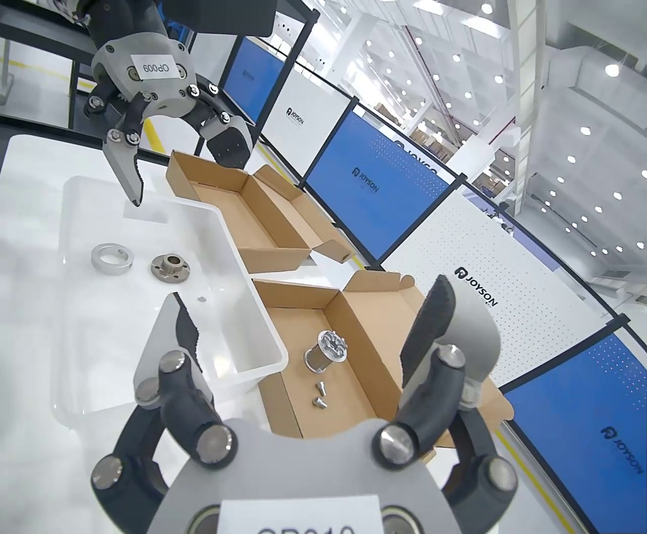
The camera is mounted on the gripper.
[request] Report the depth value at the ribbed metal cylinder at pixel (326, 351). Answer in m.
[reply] ~0.364 m
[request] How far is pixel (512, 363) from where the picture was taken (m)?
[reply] ~1.618 m
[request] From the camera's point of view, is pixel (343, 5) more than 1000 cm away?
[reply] no
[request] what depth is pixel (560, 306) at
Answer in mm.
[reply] ~1457 mm
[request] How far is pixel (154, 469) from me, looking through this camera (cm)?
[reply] ~6.4 cm
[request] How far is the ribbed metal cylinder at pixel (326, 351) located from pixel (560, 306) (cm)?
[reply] ~190.7 cm
